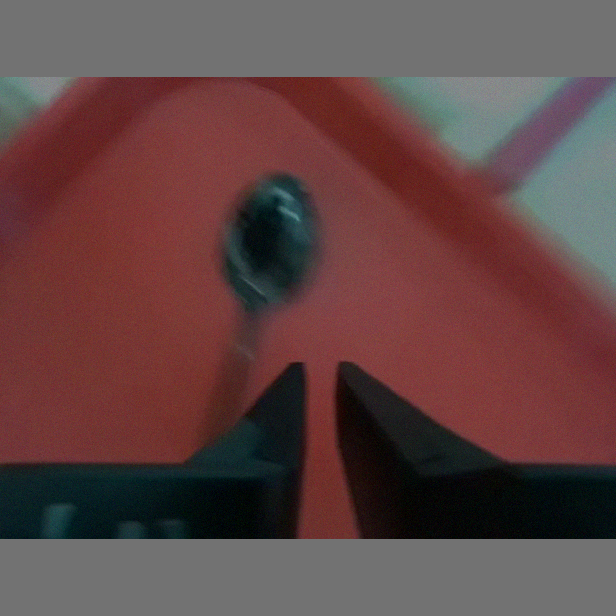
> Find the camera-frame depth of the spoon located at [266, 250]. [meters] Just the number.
0.167
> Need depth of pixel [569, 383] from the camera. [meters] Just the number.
0.175
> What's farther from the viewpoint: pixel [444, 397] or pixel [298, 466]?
pixel [444, 397]
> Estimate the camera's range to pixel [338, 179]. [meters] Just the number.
0.177
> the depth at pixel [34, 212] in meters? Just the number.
0.163
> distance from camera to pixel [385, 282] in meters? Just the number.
0.174
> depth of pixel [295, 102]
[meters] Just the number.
0.179
